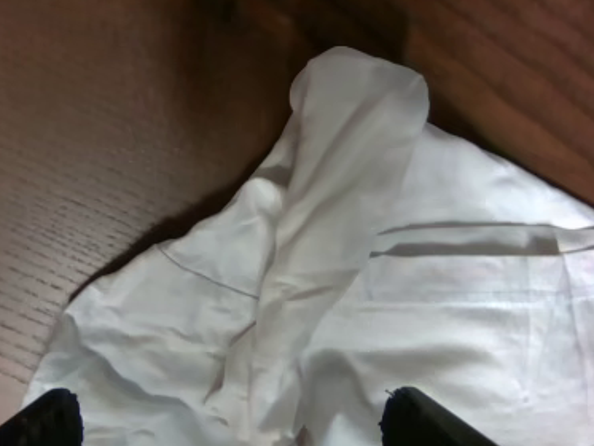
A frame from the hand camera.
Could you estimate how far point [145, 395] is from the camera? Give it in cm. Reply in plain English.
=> 21 centimetres or so.
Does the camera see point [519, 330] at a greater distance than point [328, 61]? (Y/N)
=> Y
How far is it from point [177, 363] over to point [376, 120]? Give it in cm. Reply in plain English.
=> About 13 centimetres, straight-line.
